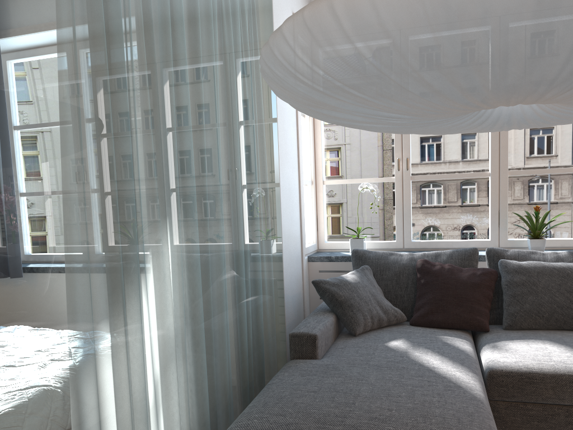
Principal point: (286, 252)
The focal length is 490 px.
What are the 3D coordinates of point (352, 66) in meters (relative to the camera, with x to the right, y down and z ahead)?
(0.15, -0.41, 1.09)

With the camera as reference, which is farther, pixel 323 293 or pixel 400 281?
pixel 400 281

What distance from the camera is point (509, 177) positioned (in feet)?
173

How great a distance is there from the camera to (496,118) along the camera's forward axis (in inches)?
62.4

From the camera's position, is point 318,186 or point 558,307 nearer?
point 558,307

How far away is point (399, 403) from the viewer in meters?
1.90

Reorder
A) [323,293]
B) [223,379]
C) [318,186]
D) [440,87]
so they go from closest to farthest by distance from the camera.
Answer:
1. [440,87]
2. [223,379]
3. [323,293]
4. [318,186]

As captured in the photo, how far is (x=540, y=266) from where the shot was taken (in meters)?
2.93

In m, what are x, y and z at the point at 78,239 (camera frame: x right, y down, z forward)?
(-0.57, -0.03, 1.37)

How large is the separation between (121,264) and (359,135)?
200 feet

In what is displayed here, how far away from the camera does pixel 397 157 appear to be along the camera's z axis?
3810mm

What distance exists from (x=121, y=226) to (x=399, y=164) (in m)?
2.67

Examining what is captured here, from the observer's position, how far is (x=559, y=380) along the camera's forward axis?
2.24 meters

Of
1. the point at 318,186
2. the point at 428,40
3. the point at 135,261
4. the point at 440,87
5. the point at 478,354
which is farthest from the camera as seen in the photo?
the point at 318,186

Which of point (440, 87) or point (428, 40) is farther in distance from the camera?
point (440, 87)

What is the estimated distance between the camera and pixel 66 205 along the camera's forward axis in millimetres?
1322

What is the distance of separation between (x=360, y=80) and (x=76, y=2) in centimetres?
83

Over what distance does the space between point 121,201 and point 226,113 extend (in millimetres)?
956

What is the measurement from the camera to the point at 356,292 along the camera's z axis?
2.99 meters

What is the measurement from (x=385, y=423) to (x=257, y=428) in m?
0.46

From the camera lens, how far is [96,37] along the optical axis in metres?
1.45

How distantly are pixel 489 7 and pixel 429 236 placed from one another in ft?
195

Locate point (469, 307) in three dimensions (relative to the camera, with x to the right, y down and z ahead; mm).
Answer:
(1081, 328, 2927)
